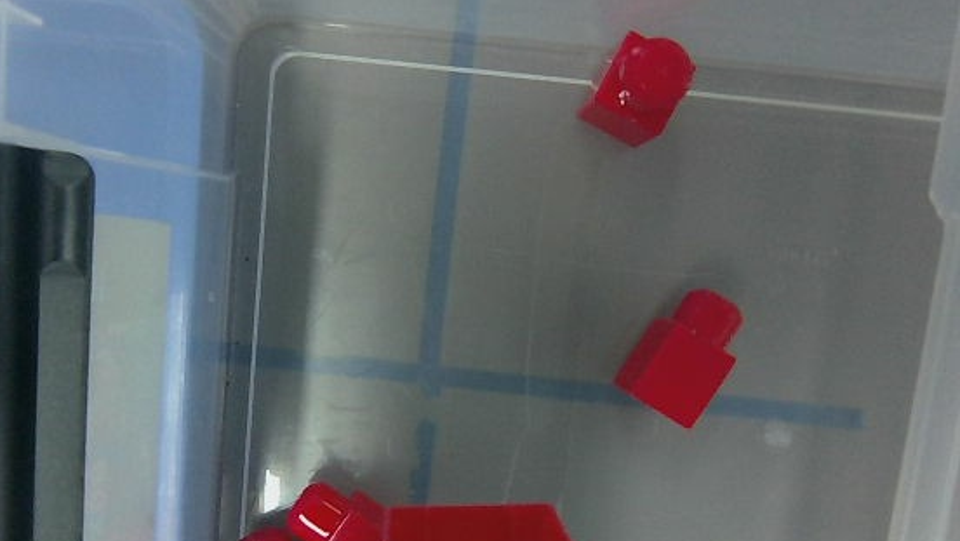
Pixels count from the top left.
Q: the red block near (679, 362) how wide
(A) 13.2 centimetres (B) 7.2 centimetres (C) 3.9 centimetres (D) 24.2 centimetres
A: C
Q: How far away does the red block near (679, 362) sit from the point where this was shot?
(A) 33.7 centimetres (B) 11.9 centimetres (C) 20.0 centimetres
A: A
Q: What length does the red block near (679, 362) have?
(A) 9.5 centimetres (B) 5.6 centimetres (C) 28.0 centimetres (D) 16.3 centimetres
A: B
